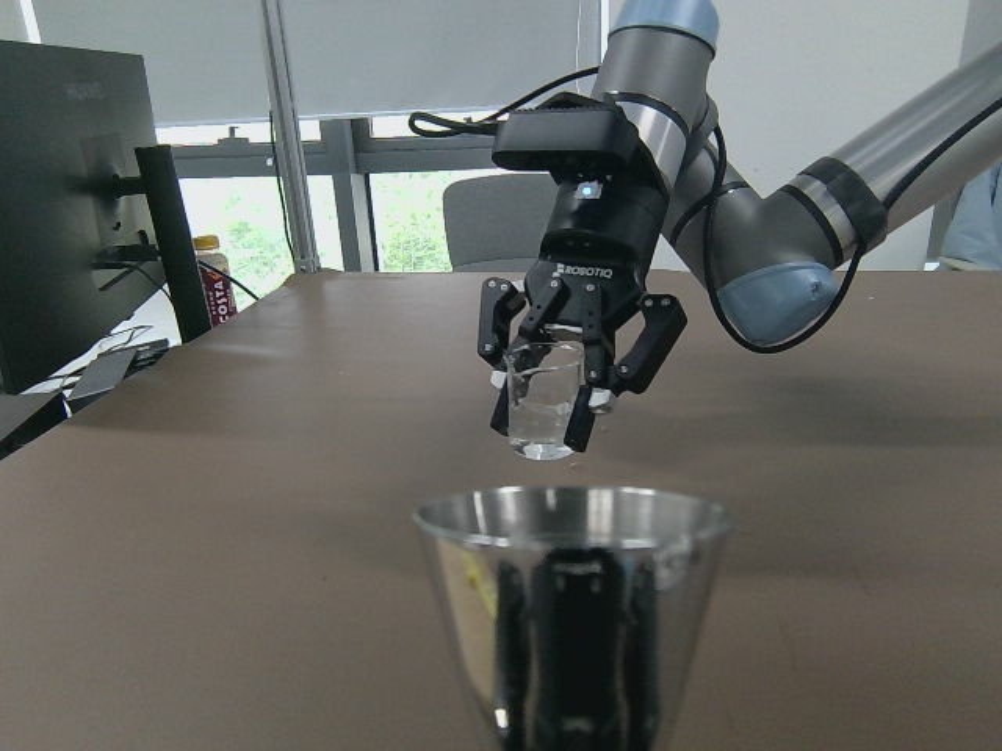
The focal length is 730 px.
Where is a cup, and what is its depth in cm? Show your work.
Position in the image: (544, 368)
Edge pixels: (544, 343), (544, 459)
Size in pixels = 459 - 343 = 116 px
Actual size ≈ 6.7 cm
Distance from the camera = focal length * actual size / size in pixels = 730 * 6.7 / 116 = 42.2 cm
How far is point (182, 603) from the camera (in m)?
0.441
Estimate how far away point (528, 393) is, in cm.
40.4
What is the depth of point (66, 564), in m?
0.481
